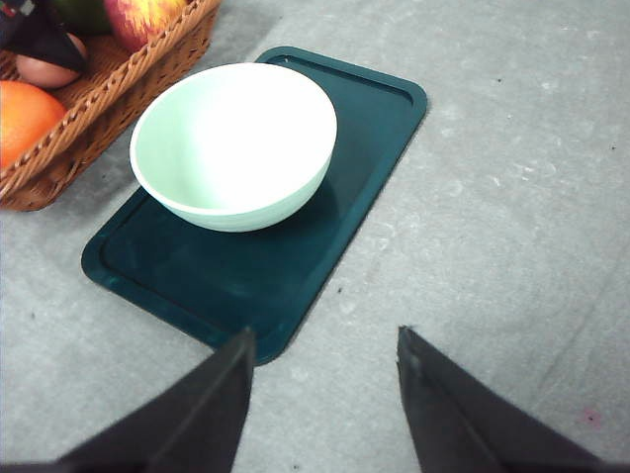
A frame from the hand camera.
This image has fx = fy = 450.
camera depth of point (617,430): 0.239 m.
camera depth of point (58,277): 0.316 m.
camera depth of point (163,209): 0.337 m.
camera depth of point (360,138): 0.359 m.
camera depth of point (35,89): 0.326 m.
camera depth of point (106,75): 0.409 m.
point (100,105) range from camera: 0.317 m.
